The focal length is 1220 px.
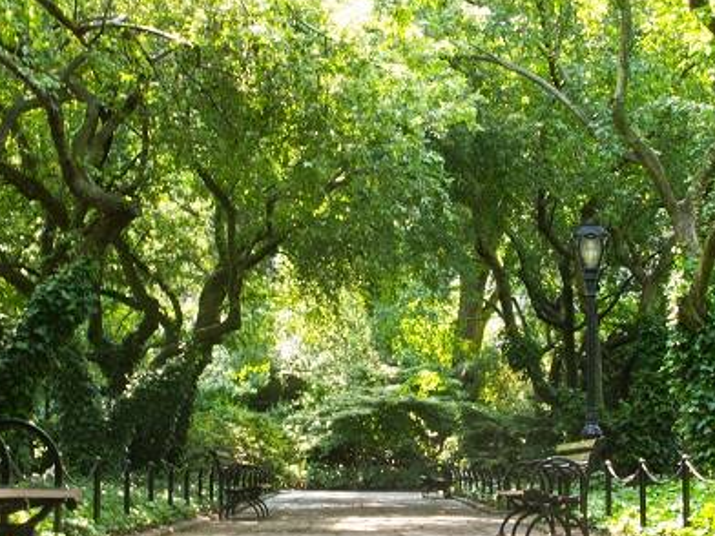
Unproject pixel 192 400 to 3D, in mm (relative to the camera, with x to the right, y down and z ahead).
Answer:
(-3364, 2695, 24667)

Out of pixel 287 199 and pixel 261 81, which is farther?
pixel 287 199

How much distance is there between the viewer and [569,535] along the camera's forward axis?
571 inches

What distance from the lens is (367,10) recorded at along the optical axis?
55.9 feet

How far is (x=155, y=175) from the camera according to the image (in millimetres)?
20896

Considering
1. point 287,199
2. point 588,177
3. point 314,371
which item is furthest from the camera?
point 314,371

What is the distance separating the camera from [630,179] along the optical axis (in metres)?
27.5

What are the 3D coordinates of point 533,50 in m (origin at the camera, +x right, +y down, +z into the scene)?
(3.45, -4.27, 24.06)

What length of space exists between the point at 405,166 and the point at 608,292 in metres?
12.7

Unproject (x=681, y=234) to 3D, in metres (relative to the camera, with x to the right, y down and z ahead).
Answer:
(5.78, -0.60, 21.88)

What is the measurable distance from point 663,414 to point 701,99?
6645 mm

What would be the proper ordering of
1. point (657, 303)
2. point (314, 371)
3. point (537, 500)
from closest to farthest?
point (537, 500) → point (657, 303) → point (314, 371)

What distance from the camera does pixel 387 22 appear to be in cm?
1447

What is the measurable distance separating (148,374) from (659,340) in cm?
1120

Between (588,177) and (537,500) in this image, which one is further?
(588,177)

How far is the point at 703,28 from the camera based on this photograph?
1533 centimetres

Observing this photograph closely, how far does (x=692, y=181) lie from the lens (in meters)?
24.2

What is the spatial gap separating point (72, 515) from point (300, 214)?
1013 centimetres

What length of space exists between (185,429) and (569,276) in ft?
33.5

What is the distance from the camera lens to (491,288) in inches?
1510

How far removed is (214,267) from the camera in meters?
26.4

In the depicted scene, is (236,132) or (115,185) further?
(115,185)

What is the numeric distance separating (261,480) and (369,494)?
726 centimetres
